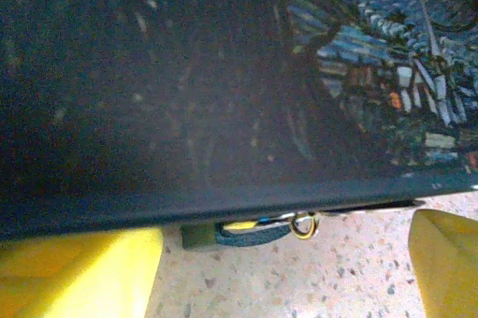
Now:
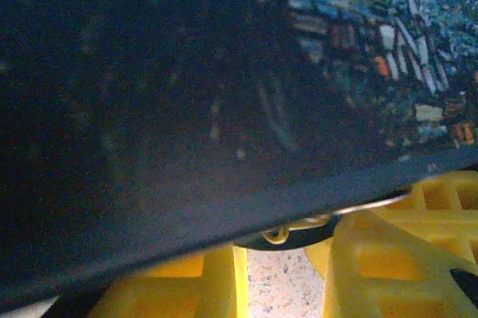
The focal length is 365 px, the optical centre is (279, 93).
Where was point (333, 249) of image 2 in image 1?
moved
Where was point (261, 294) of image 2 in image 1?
out of view
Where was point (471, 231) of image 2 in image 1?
out of view
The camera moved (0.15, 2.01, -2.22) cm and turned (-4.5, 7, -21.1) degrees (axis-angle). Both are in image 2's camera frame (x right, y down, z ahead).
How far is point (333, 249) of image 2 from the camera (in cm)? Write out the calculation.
Same point in image 1: it moved, so can't triangulate
Depth by eye ≈ 6.9 cm
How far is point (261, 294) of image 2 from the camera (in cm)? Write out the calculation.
Same point in image 1: out of view, so can't triangulate
Depth by eye ≈ 16.6 cm
